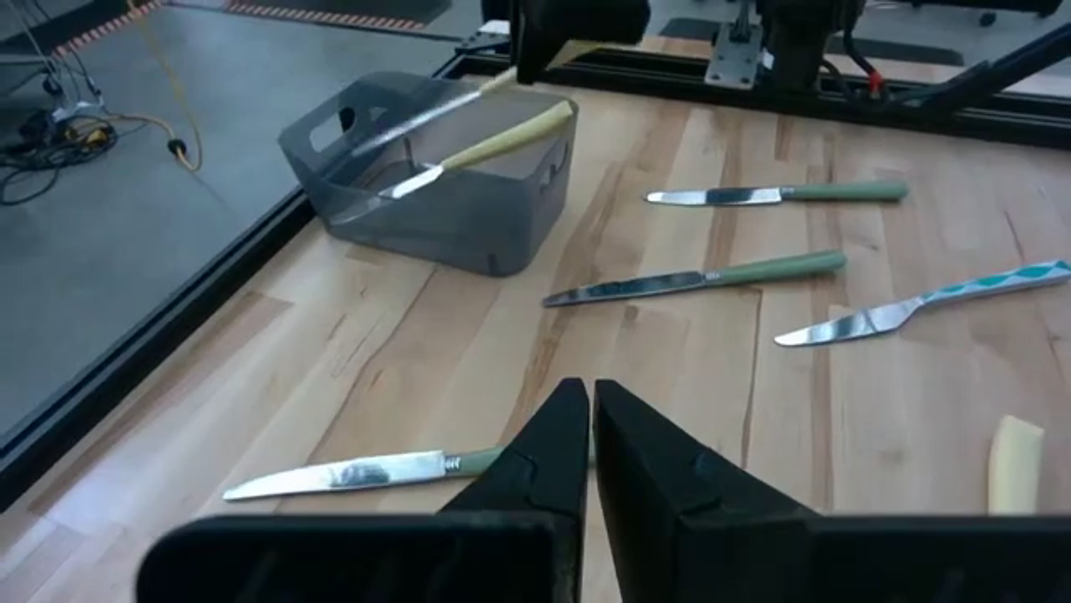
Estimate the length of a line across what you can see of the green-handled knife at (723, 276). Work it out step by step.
Real size ≈ 22.0 cm
Endpoints: (542, 302), (845, 259)
Size in the image = √((845 − 542)² + (302 − 259)²) = 306 px
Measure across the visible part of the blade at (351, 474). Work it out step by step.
Real size ≈ 10.8 cm
Endpoints: (240, 485), (443, 465)
Size in the image = √((443 − 240)² + (485 − 465)²) = 204 px
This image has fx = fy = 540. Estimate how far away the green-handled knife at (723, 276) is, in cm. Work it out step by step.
Depth = focal length × real size ÷ size in the image = 540 × 22.0 ÷ 306 = 38.8 cm
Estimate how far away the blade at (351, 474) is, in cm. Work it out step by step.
Depth = focal length × real size ÷ size in the image = 540 × 10.8 ÷ 204 = 28.6 cm
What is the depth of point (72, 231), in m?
1.935
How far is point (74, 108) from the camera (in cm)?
253.2
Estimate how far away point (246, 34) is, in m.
3.224
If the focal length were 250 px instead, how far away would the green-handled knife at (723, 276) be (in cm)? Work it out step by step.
Depth = focal length × real size ÷ size in the image = 250 × 22.0 ÷ 306 = 18.0 cm
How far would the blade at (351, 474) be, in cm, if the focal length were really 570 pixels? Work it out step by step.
Depth = focal length × real size ÷ size in the image = 570 × 10.8 ÷ 204 = 30.2 cm
